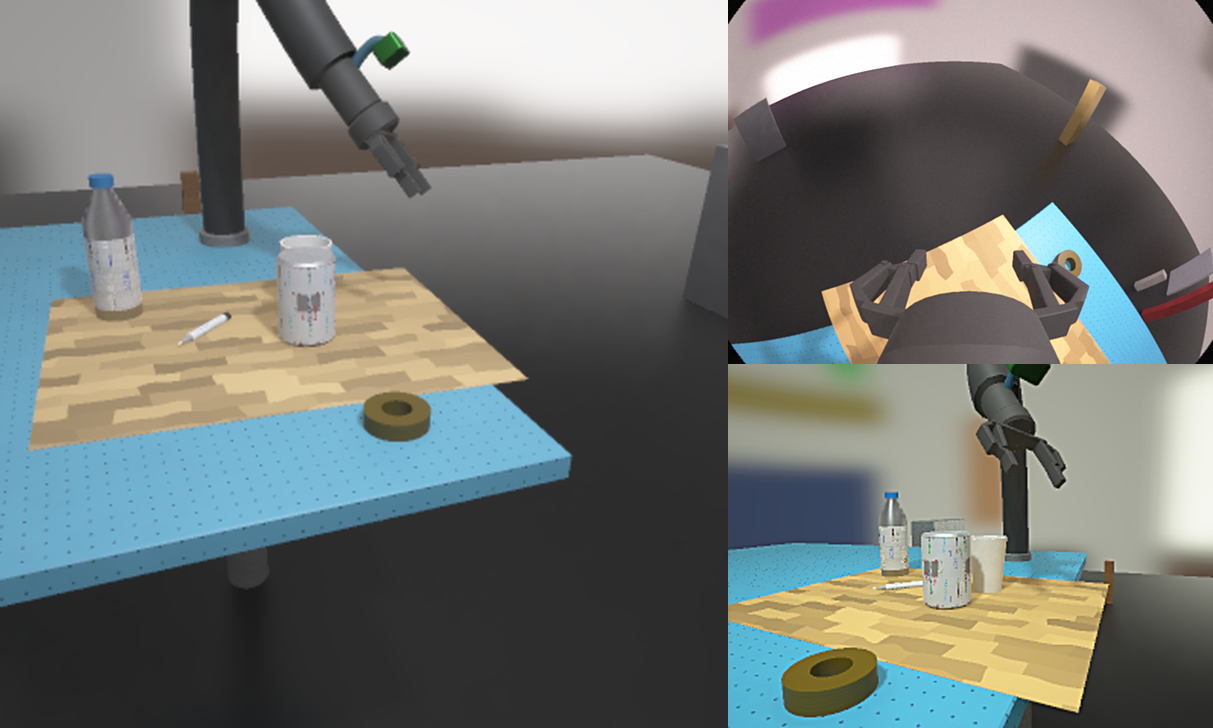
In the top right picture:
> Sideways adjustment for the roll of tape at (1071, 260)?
right 22.6cm
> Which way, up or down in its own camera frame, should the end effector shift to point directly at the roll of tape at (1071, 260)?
down
